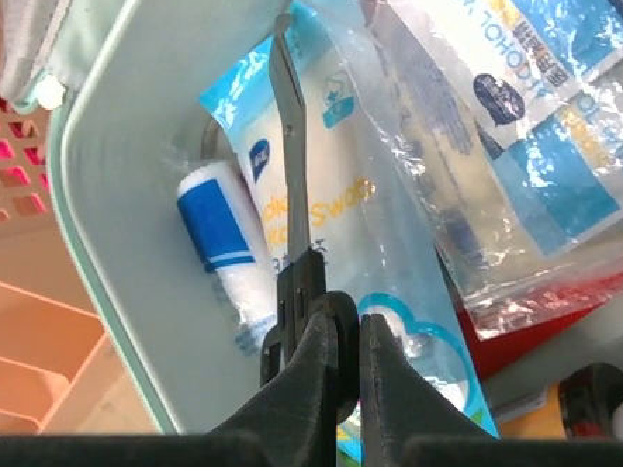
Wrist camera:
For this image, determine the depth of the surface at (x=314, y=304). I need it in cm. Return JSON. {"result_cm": 15.6}
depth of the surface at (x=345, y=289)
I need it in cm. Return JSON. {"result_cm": 19.9}
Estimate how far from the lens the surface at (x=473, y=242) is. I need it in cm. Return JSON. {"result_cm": 17.1}
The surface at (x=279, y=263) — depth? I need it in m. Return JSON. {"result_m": 0.227}
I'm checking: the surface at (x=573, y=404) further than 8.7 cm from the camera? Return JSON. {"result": true}
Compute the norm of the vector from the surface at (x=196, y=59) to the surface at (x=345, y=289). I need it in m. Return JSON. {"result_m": 0.107}
